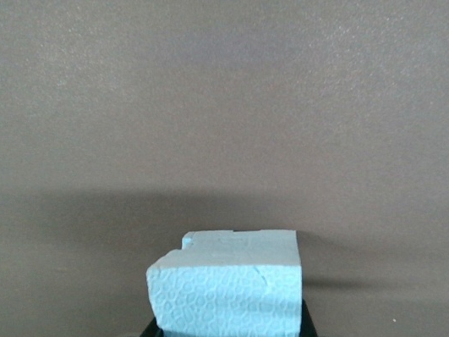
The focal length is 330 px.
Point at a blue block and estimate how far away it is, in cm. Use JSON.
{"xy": [226, 292], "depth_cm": 11.9}
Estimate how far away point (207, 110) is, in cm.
17.3
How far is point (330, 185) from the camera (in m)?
0.177
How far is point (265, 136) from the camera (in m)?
0.174
